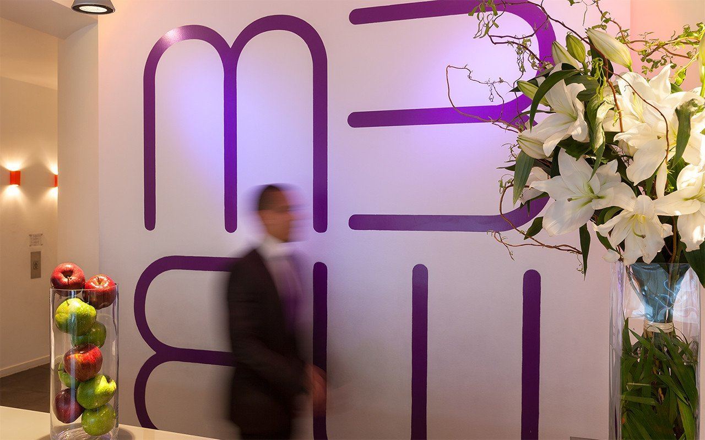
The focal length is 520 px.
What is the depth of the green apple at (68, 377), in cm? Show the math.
Edge pixels: (58, 364), (78, 387)
Actual size ≈ 6.7 cm
Size in the image = √((78 - 58)² + (387 - 364)²) = 30 px
Distance from the camera = focal length · actual size / size in the image = 520 · 6.7 / 30 = 116.1 cm
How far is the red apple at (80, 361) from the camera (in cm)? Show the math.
Edge pixels: (63, 362), (102, 362)
Actual size ≈ 8.8 cm
Size in the image = 102 - 63 = 39 px
Distance from the camera = focal length · actual size / size in the image = 520 · 8.8 / 39 = 117.3 cm
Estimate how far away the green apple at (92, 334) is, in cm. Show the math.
Edge pixels: (72, 338), (106, 338)
Actual size ≈ 7.7 cm
Size in the image = 106 - 72 = 34 px
Distance from the camera = focal length · actual size / size in the image = 520 · 7.7 / 34 = 117.8 cm
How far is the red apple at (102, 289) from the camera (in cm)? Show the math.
Edge pixels: (100, 274), (100, 309)
Actual size ≈ 8.1 cm
Size in the image = 309 - 274 = 35 px
Distance from the camera = focal length · actual size / size in the image = 520 · 8.1 / 35 = 120.3 cm
